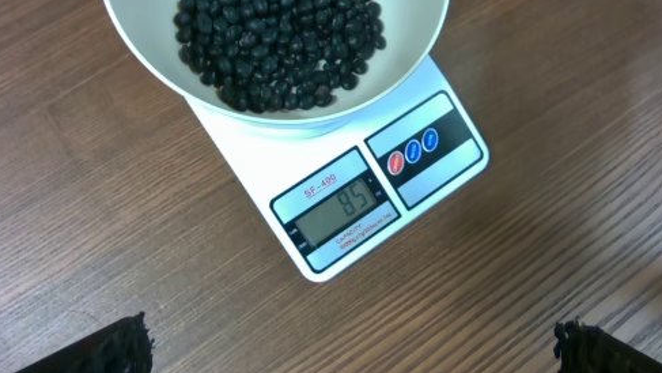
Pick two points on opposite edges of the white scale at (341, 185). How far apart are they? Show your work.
Actual size ≈ 14.9 cm
Edge pixels: (252, 197), (439, 71)
Apparent size = √((439 − 252)² + (197 − 71)²) = 225 px
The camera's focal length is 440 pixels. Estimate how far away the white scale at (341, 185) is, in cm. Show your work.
Depth = focal length × actual size / apparent size = 440 × 14.9 / 225 = 29.1 cm
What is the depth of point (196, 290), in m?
0.28
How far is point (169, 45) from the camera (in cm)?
24.4
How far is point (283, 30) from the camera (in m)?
0.26
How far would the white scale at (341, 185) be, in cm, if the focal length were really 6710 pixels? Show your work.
Depth = focal length × actual size / apparent size = 6710 × 14.9 / 225 = 444.4 cm
